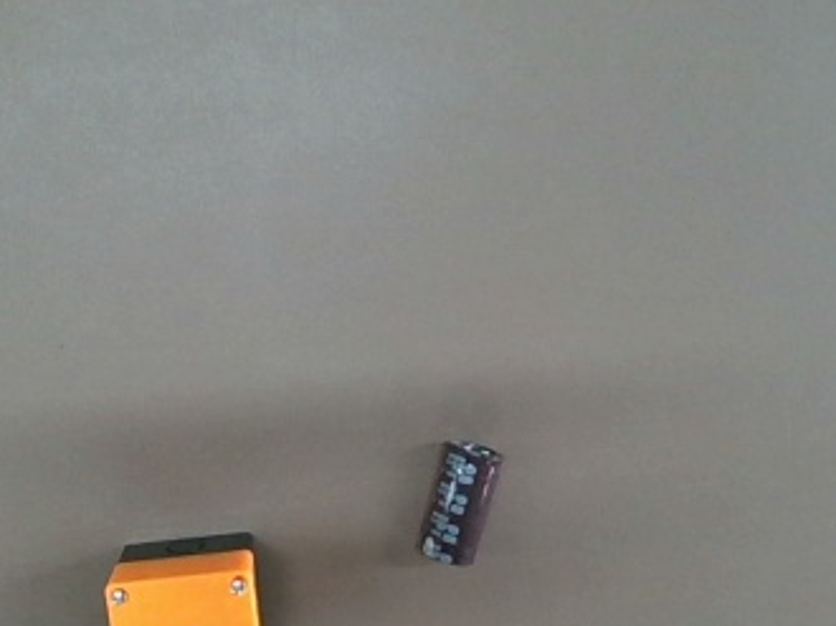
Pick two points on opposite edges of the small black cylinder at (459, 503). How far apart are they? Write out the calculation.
True size ≈ 6.6 cm
Endpoints: (444, 563), (476, 443)
Apparent size = √((476 - 444)² + (563 - 443)²) = 124 px
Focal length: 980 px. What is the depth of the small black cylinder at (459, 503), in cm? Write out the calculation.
Distance from the camera = focal length × true size / apparent size = 980 × 6.6 / 124 = 52.2 cm
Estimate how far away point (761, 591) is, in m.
0.56
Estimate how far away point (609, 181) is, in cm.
50.4
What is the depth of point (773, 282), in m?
0.52
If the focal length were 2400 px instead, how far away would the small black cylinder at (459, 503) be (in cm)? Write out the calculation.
Distance from the camera = focal length × true size / apparent size = 2400 × 6.6 / 124 = 127.7 cm
